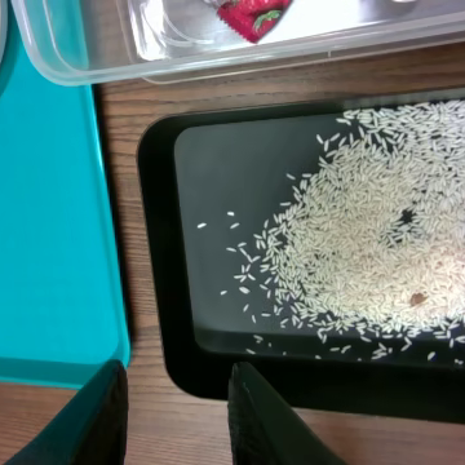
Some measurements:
Laterally, the black tray near x=238, y=149 lies away from the gripper tips by 4 cm right.
Along the tool axis, the black tray near x=238, y=149 sits beyond the tool tip by 19 cm.
